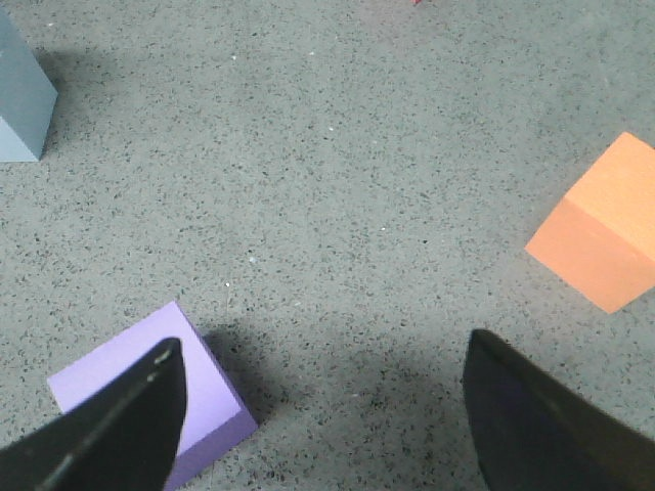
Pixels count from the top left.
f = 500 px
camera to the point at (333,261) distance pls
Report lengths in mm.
approximately 307 millimeters
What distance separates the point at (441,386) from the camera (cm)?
approximately 27.4 centimeters
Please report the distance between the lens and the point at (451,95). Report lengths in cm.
approximately 36.8 centimeters
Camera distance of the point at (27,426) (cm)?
approximately 26.4 centimeters
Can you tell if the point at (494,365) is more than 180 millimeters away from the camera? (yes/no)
no
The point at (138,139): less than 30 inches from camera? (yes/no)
yes
